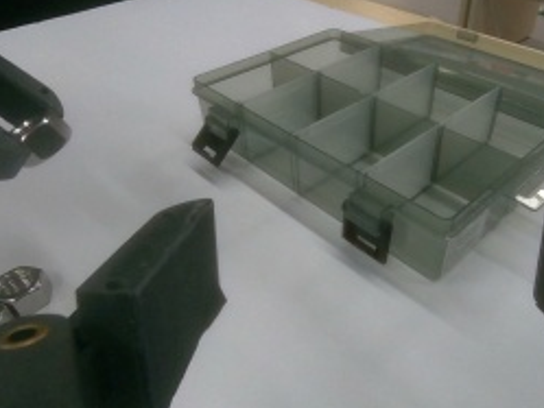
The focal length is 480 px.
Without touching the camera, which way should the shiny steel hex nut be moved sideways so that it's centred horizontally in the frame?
right
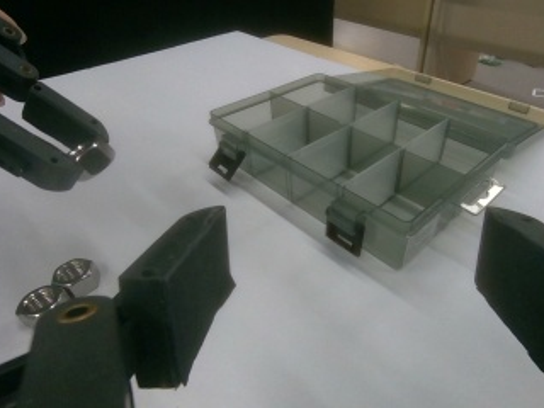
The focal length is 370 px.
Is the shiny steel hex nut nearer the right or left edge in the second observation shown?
left
